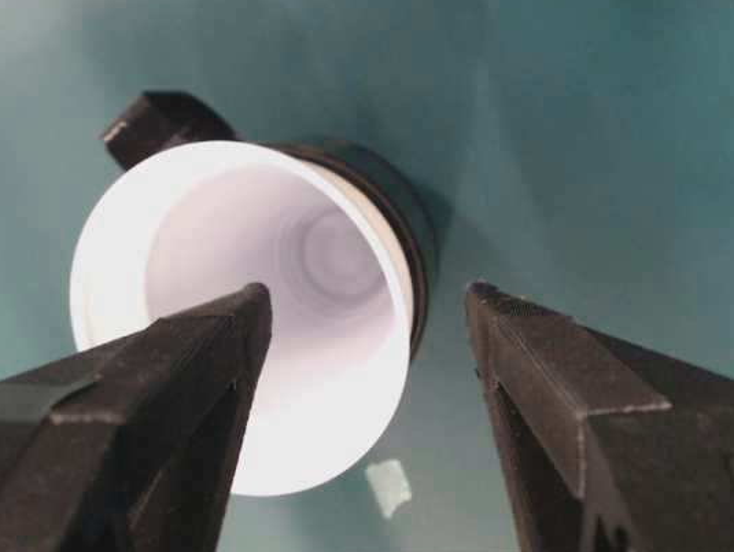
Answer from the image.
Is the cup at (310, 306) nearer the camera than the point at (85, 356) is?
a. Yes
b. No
b
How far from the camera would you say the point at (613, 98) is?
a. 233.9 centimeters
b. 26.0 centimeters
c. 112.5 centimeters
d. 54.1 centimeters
b
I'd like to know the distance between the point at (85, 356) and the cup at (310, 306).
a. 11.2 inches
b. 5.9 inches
b
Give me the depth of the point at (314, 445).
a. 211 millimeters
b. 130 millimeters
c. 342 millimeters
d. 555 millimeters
a
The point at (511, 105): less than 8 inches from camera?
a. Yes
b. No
b
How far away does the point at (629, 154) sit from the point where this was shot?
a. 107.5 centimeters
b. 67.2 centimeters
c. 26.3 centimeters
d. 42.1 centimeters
c
